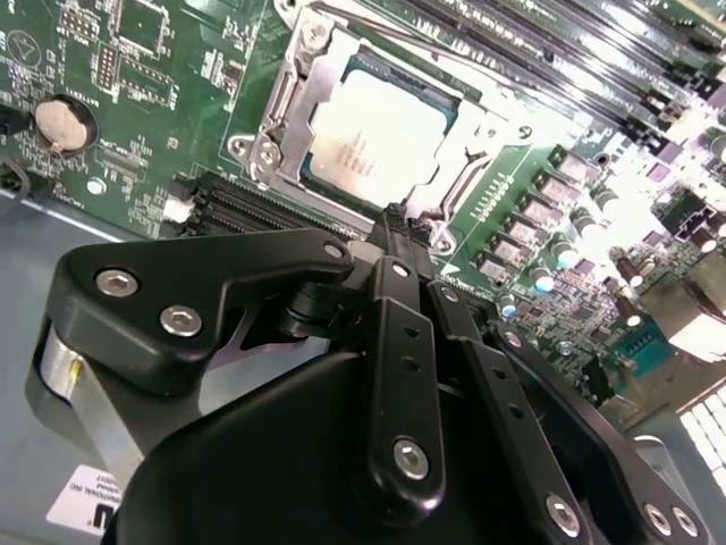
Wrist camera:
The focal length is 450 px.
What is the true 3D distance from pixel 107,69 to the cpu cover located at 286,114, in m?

0.070

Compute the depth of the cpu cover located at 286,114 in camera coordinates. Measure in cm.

16.4

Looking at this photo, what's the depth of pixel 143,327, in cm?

6.7

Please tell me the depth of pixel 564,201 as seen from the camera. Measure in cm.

17.7

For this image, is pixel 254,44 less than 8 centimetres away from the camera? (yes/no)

no

